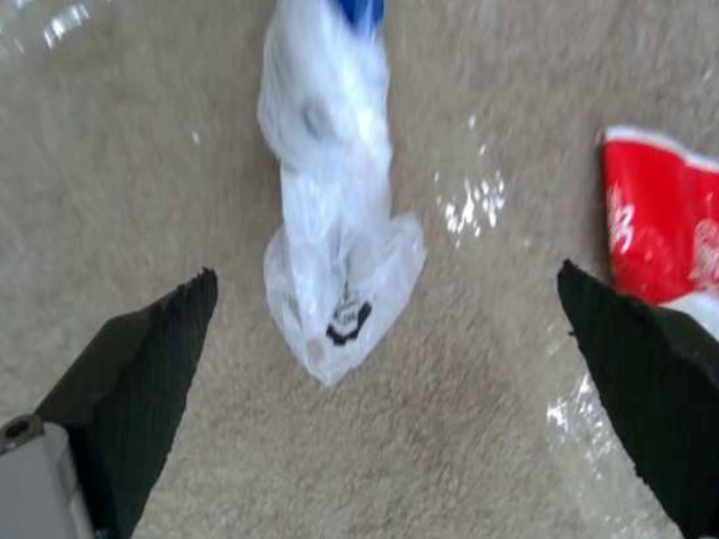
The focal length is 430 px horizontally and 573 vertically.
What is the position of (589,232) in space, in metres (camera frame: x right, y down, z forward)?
(0.138, -0.016, 0.255)

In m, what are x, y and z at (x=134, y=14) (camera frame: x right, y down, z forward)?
(-0.098, -0.084, 0.187)

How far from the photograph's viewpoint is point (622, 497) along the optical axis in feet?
0.894

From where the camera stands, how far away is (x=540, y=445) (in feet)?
0.832

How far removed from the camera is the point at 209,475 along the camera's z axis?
20.5 centimetres

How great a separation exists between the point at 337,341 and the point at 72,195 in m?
0.125

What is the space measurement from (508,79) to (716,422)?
0.190m

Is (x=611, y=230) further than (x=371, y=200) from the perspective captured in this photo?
Yes

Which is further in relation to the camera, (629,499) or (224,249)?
(629,499)

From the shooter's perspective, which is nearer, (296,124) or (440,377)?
(296,124)

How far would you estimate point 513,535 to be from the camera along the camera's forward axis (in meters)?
0.252

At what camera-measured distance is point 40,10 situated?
0.178 meters

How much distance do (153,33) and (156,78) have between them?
0.014 metres

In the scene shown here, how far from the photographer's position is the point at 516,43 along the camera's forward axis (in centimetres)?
23.6

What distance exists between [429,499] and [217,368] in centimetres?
12.9

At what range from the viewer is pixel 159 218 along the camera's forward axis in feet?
0.639

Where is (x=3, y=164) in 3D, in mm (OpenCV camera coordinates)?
(-149, -33, 178)

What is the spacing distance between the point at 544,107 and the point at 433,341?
11.8 centimetres

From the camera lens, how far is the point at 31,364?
18.3 cm

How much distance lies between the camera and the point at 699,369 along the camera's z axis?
0.256 ft

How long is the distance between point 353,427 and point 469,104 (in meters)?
0.144
